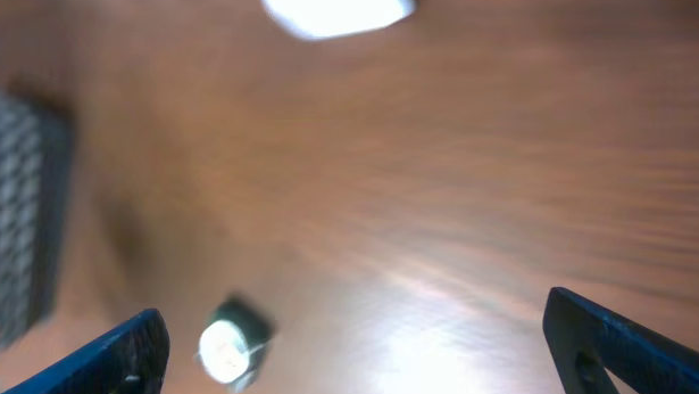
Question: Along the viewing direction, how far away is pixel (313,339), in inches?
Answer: 13.4 inches.

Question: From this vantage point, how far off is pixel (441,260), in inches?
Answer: 11.0 inches.

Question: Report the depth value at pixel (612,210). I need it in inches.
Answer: 8.9 inches.

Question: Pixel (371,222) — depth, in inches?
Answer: 12.0 inches.

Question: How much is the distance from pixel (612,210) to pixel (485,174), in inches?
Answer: 3.0 inches.

